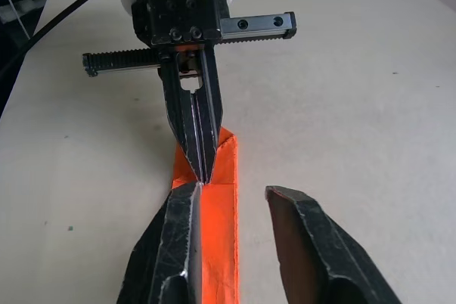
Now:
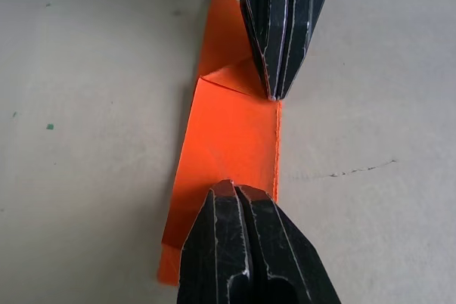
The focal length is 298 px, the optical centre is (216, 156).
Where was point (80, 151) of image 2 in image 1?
[92, 245]
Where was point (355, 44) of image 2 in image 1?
[292, 135]
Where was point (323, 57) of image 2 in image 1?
[268, 148]
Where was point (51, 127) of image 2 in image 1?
[71, 229]
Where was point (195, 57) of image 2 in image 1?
[172, 162]
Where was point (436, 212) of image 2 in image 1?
hidden
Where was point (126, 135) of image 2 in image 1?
[124, 229]
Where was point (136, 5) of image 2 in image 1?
[129, 129]
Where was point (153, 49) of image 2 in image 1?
[141, 160]
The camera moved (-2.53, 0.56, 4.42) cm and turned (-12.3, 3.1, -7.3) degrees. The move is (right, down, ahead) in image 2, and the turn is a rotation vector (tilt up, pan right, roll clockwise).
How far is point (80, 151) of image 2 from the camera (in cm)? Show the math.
Match in image 1: (92, 245)
Lens distortion: small
Corrected for the turn = (92, 245) rotated by (12.3, -3.1, 7.3) degrees = (71, 163)
Shift in y = 163 - 151 = 12 px
Pixels from centre = 163 - 156 = 7 px
Depth = (focal length × move down - pixels from centre × move ahead) / shift = (298 × 0.56 - 7 × 4.42) / 12 = (166.88 - 30.94) / 12 = 135.94 / 12 = 11.3 cm
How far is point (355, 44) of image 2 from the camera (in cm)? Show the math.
Match in image 1: (292, 135)
Lens distortion: small
Corrected for the turn = (292, 135) rotated by (12.3, -3.1, 7.3) degrees = (284, 79)
Shift in x = 284 - 355 = -71 px
Pixels from centre = 284 - 216 = 68 px
Depth = (focal length × move right - pixels from centre × move ahead) / shift = (298 × (-2.53) - 68 × 4.42) / (-71) = (-753.94 - 300.56) / (-71) = -1054.5 / (-71) = 14.9 cm
